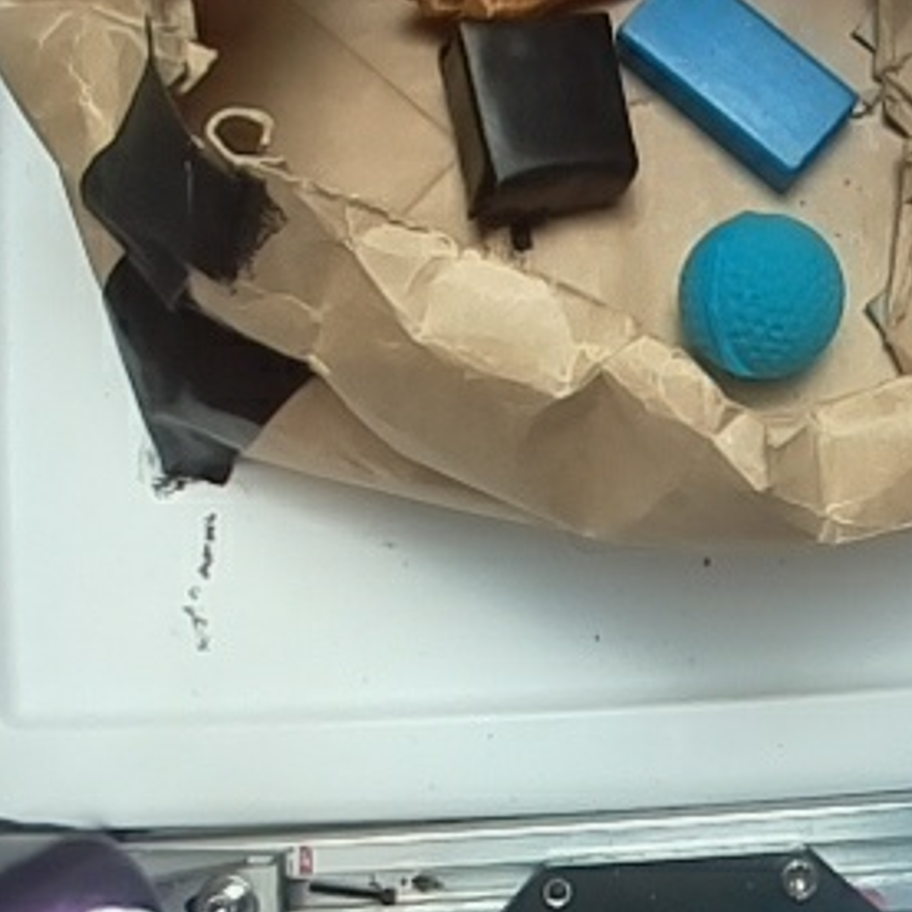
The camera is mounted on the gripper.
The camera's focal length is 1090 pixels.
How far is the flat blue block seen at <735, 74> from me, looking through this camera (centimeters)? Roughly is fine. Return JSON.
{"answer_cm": 29}
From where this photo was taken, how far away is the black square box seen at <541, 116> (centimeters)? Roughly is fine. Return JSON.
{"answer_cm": 27}
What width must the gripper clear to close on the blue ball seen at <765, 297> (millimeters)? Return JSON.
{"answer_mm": 41}
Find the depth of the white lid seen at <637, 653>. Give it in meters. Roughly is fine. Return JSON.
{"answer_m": 0.28}
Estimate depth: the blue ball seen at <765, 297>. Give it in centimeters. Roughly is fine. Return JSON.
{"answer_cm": 27}
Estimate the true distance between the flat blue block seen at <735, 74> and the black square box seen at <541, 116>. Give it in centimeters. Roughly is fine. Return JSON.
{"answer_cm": 6}
